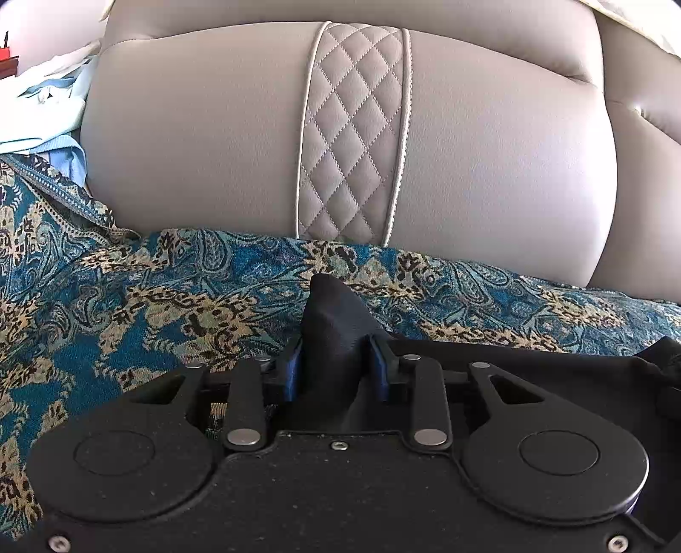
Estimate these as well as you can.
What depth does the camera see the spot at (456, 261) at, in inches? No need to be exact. 11 in
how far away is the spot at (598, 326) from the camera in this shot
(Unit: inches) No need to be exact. 9 in
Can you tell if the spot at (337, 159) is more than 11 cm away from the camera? Yes
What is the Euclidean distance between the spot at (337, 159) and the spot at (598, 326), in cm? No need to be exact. 29 cm
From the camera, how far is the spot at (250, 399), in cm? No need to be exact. 7 cm
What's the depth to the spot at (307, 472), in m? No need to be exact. 0.05 m
